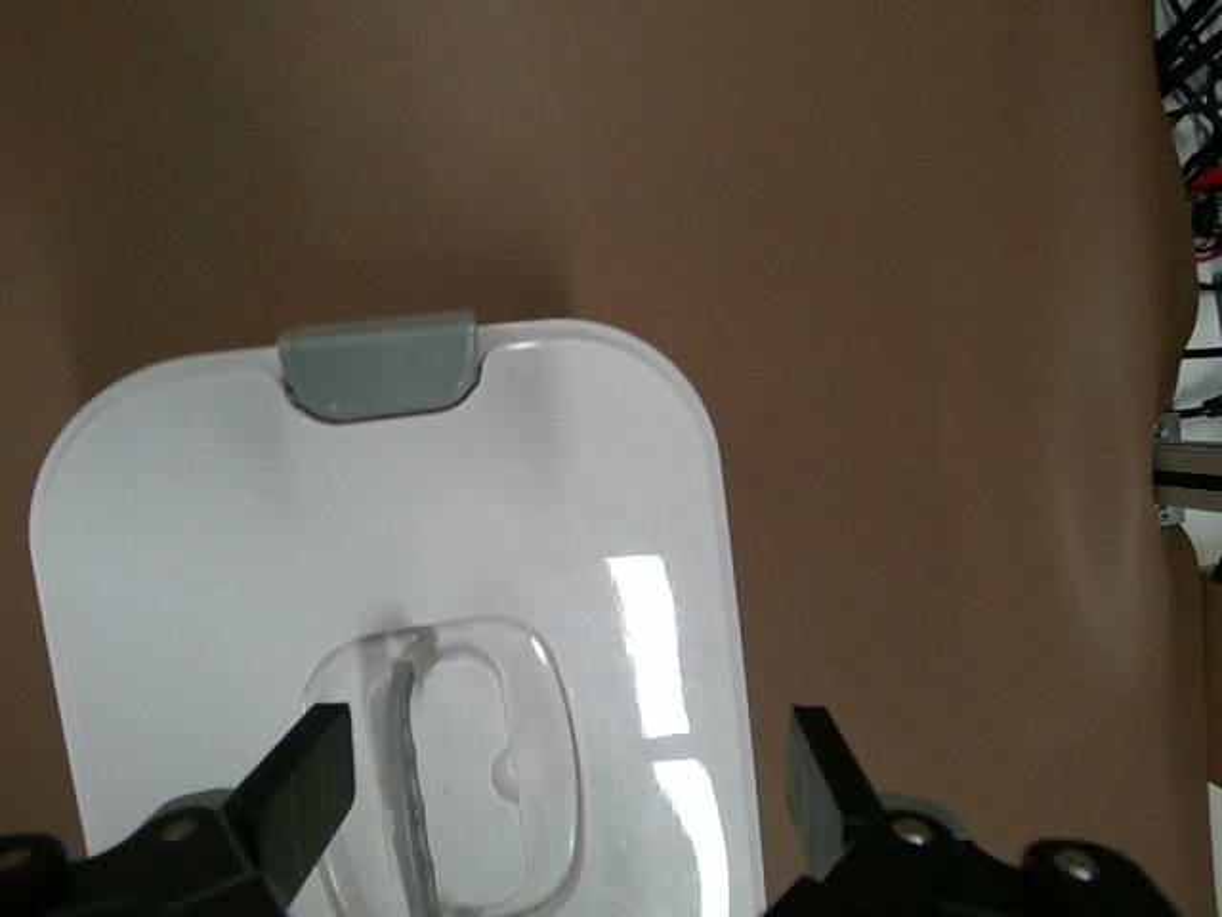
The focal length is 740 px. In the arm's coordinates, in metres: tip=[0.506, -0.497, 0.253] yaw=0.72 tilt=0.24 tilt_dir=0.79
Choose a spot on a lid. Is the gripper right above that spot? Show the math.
Lid: at (493, 572)
Where the gripper would land: (518, 619)
Gap right in the picture ~ -0.008 m
Gap up in the picture ~ 0.018 m
Picture right, in the arm's axes = (cos(yaw), sin(yaw)) = (cos(0.72), sin(0.72)) = (0.752, 0.659)
Picture up, in the arm's axes = (-sin(yaw), cos(yaw)) = (-0.659, 0.752)
Move = gap right * picture right + gap up * picture up = -0.008 * (0.752, 0.659) + 0.018 * (-0.659, 0.752) = (-0.018, 0.008) m
Goal = tip + move = (0.506, -0.497) + (-0.018, 0.008) = (0.488, -0.489) m
Distance to move = sqrt((-0.018)**2 + 0.008**2) = 0.01970 m
Lined up (within 0.02 m)? 0.01970 < 0.02, so yes
